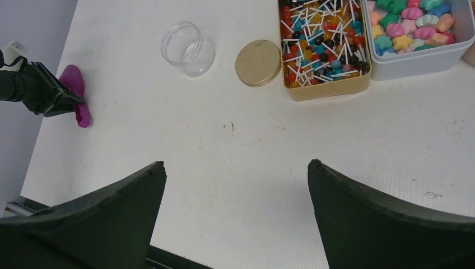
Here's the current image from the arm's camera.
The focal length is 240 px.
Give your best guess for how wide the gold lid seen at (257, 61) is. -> 8.1 cm.
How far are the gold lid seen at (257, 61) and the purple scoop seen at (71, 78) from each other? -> 50.5 cm.
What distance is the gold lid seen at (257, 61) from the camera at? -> 41.4 cm.
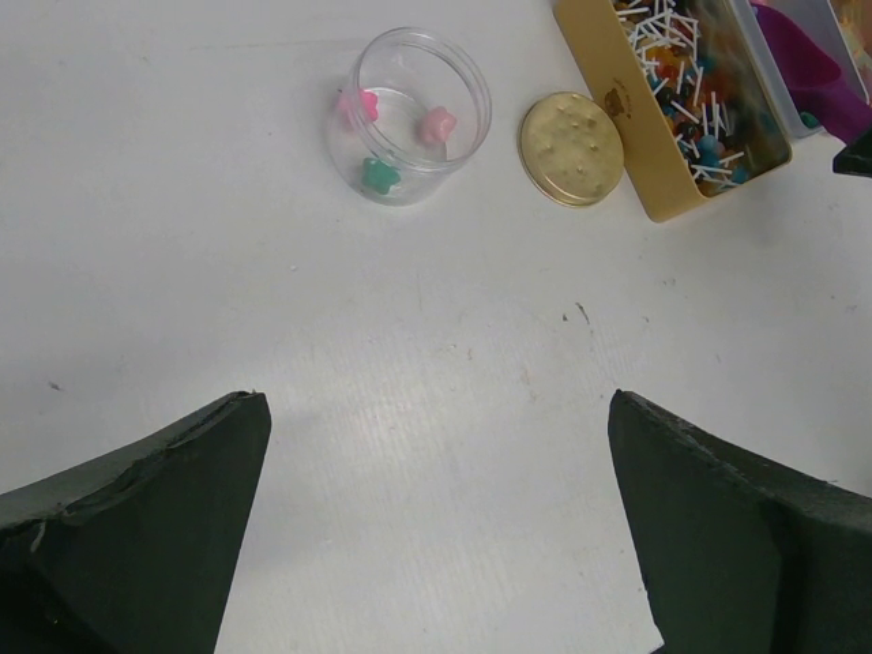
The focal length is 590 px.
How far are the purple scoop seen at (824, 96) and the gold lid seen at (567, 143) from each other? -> 20.4 cm.
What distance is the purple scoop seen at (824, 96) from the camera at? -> 43.9 cm.
